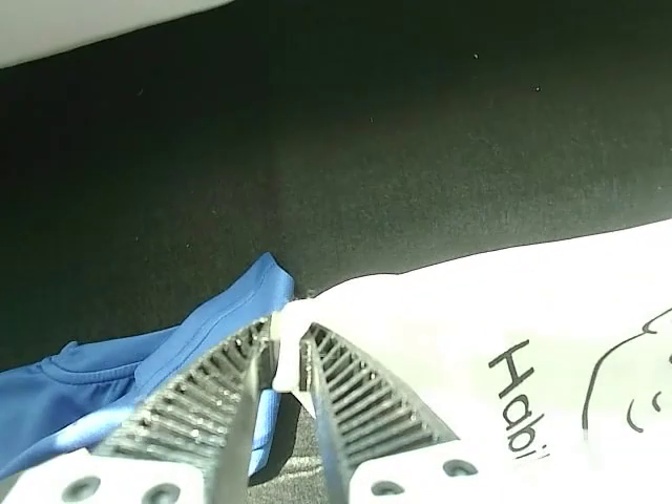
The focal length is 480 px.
the point at [123, 221] distance from the blue shirt @ [127, 362] = 90 millimeters
the point at [80, 186] compared to the point at [100, 468], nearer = the point at [100, 468]
the blue shirt @ [127, 362] z distance from camera = 275 millimeters
nearer item, the point at [123, 221] vs the point at [122, 474] = the point at [122, 474]
